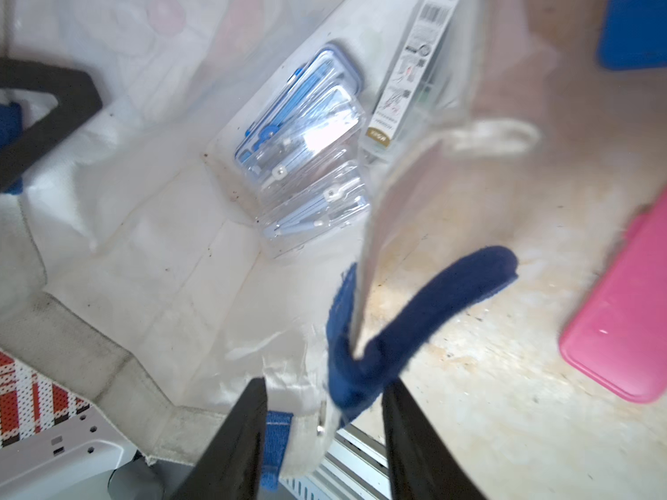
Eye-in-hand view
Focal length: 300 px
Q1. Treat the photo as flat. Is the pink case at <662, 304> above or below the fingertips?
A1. above

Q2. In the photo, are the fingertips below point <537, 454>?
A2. no

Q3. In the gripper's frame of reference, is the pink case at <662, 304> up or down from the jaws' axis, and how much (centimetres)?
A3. down: 2.6

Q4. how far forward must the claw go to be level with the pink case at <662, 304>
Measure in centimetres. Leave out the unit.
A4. 7.7

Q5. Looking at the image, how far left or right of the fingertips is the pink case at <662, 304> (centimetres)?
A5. right: 20.3

